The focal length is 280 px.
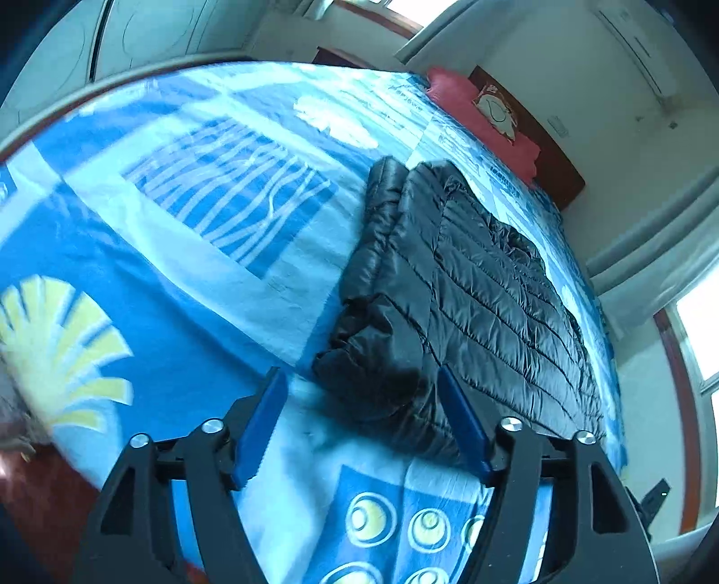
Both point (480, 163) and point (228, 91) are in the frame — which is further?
point (480, 163)

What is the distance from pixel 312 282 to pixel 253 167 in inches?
4.82

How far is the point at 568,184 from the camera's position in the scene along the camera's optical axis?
1462 mm

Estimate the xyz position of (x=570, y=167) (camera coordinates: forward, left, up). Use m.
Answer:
(1.385, -1.510, 0.956)

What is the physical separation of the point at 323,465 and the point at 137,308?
0.131 metres

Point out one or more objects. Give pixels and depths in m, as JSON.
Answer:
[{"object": "blue patterned bed cover", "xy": [188, 287], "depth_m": 0.135}, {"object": "black quilted puffer jacket", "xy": [476, 306], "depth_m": 0.192}, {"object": "red pillow", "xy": [471, 114], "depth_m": 1.143}]

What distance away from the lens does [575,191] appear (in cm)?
147.4

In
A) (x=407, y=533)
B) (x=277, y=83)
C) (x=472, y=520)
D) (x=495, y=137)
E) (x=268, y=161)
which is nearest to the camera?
(x=407, y=533)

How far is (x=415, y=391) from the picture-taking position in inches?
4.75

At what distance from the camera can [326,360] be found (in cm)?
13.0

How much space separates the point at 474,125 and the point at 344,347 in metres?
1.521

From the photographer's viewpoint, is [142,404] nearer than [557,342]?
Yes

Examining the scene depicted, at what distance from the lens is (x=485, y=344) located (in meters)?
0.180

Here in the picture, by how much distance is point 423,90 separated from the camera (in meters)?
1.178

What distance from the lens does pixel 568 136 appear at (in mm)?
1272

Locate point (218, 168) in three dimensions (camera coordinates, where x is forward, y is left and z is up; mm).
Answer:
(185, 118, 108)

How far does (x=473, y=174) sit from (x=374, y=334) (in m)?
0.682

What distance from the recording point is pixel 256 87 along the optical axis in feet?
0.928
